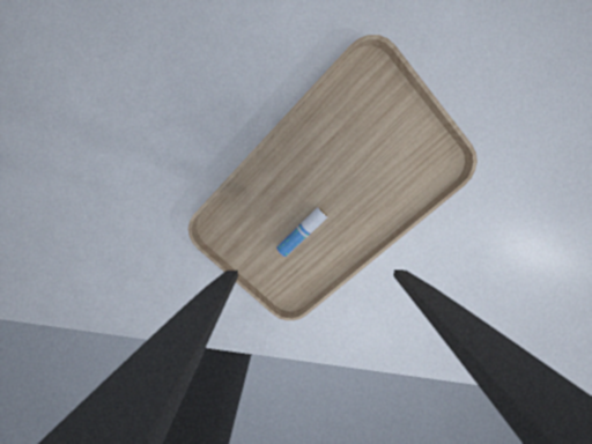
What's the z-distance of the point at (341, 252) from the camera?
19.2 centimetres
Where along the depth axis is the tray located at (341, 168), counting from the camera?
17.4 centimetres
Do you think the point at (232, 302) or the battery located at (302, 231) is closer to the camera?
the battery located at (302, 231)
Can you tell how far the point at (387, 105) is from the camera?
16.3 centimetres
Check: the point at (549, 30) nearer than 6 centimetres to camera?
no
